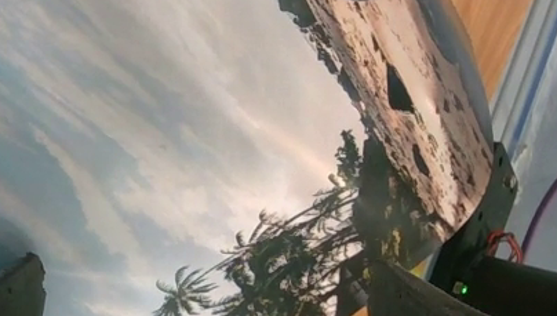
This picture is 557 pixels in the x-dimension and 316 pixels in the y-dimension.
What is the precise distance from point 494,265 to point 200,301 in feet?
0.796

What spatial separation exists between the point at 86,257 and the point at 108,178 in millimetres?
22

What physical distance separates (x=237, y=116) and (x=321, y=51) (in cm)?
3.0

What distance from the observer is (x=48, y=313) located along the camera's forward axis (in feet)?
0.483

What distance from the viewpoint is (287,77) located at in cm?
17.5

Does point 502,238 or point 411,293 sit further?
point 502,238

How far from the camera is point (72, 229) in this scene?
5.89 inches

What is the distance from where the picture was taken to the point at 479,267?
1.241 feet

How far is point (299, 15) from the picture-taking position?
166mm

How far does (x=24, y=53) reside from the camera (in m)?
0.132

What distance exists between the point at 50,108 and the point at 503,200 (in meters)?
0.352

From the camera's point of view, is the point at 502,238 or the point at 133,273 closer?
the point at 133,273

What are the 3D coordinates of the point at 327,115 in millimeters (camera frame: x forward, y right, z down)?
(184, 14, -13)

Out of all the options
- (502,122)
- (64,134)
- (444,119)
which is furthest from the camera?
(502,122)

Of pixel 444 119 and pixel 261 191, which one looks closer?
pixel 261 191

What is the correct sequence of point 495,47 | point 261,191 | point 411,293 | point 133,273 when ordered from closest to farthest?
point 411,293, point 133,273, point 261,191, point 495,47

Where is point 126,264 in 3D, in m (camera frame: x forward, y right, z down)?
(0.166, -0.044, 0.030)

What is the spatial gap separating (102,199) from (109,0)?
51 millimetres

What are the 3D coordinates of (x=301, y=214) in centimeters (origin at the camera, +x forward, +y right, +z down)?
(20.3, 0.7, 1.9)

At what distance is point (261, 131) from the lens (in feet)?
0.598

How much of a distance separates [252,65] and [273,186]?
40 millimetres

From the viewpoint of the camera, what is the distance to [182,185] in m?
0.175

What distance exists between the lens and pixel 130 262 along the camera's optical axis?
16.7 cm
